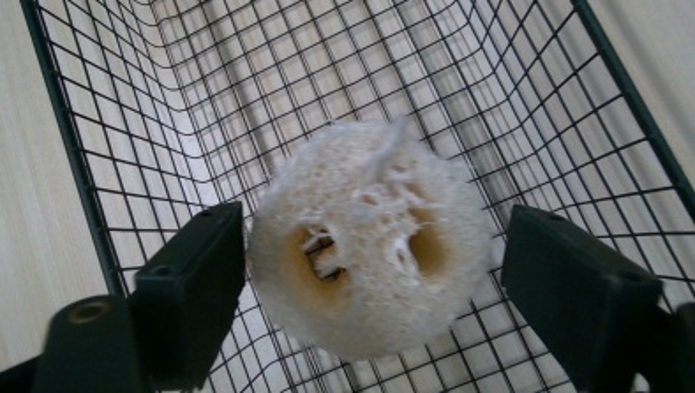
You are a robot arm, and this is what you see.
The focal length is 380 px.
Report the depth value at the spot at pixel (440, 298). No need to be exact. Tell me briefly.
Looking through the camera, the spot at pixel (440, 298) is about 10 centimeters away.
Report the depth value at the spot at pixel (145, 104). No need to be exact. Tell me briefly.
Looking through the camera, the spot at pixel (145, 104) is about 20 centimeters away.
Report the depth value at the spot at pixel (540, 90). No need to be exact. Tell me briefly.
Looking through the camera, the spot at pixel (540, 90) is about 17 centimeters away.
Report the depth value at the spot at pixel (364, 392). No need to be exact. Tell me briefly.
Looking through the camera, the spot at pixel (364, 392) is about 17 centimeters away.
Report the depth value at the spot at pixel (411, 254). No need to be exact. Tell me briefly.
Looking through the camera, the spot at pixel (411, 254) is about 10 centimeters away.
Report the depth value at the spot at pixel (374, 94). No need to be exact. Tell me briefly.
Looking through the camera, the spot at pixel (374, 94) is about 18 centimeters away.
